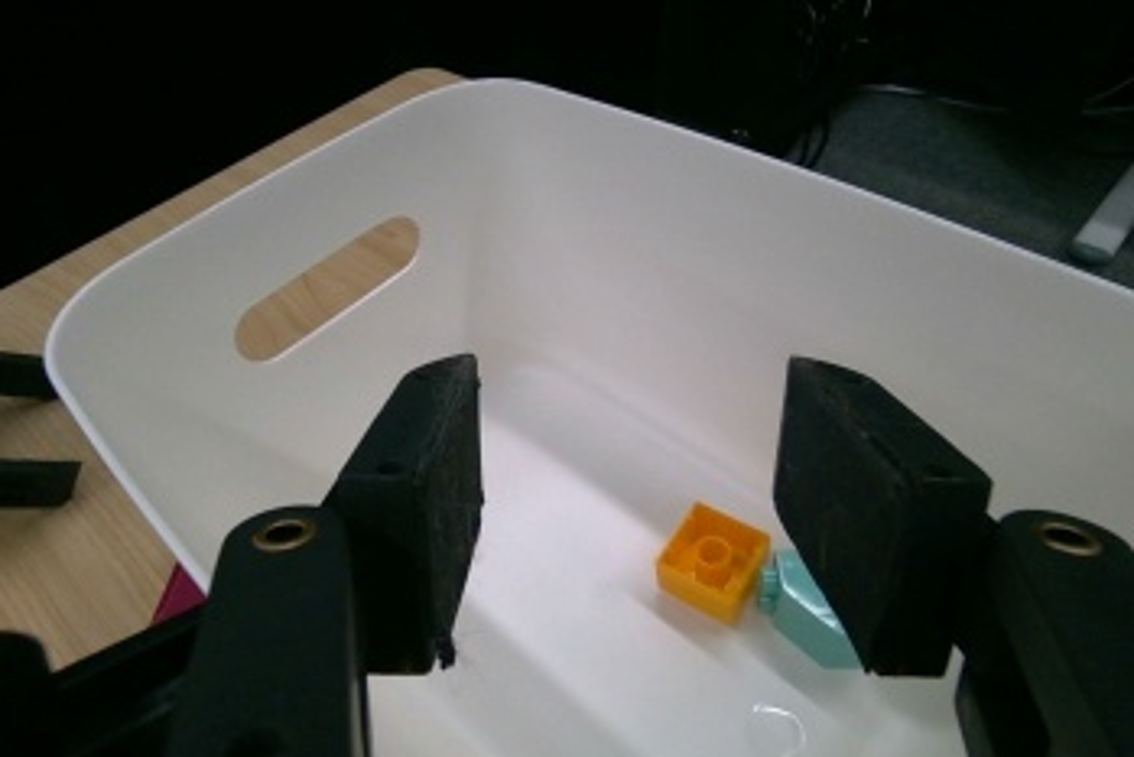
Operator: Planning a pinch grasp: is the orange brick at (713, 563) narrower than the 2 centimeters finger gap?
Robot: No.
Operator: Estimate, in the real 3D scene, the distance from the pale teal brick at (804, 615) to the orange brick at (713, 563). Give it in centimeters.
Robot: 4.2 centimeters.
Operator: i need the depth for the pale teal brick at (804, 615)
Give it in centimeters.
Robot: 23.5 centimeters.
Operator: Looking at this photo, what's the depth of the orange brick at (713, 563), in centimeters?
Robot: 26.8 centimeters.
